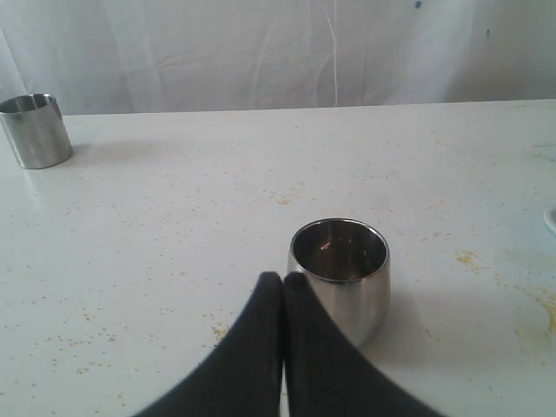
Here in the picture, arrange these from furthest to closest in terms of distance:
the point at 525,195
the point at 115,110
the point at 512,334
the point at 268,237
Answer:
the point at 115,110, the point at 525,195, the point at 268,237, the point at 512,334

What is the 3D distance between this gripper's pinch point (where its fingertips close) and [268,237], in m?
0.299

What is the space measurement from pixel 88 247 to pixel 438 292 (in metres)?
0.323

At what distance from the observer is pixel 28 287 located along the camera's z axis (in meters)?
0.373

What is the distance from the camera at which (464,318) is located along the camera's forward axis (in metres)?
0.326

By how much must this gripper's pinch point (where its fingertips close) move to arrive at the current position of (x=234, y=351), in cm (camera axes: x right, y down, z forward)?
(-0.9, -0.3, -4.2)

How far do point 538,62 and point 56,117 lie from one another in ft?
2.469

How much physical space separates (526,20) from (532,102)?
13.3cm

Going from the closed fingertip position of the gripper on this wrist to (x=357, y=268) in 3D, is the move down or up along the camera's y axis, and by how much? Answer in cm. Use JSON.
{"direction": "down", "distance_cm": 2.9}

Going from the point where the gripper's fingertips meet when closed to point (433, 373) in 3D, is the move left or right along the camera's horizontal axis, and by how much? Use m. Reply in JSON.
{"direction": "right", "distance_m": 0.102}

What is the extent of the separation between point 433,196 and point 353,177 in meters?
0.093

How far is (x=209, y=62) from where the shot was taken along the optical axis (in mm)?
754

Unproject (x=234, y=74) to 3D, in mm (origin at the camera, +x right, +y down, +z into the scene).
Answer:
(-75, -206, 764)

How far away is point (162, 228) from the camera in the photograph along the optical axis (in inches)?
17.30

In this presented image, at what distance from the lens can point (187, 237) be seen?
0.423 metres

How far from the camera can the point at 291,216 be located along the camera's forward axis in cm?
44.6

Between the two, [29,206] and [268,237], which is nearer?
[268,237]

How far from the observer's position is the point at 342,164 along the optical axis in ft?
1.782

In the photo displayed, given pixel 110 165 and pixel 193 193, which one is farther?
pixel 110 165

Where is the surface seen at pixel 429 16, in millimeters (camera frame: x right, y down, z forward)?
(248, -283, 703)

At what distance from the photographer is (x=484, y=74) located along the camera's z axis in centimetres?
73.9

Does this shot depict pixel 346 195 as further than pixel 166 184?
No

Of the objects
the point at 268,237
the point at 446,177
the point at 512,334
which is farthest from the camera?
the point at 446,177

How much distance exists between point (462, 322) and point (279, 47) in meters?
0.557

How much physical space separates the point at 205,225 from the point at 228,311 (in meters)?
0.121

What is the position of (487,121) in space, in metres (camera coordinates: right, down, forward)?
(0.313, -0.102, 0.641)

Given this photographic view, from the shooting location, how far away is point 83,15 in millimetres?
718
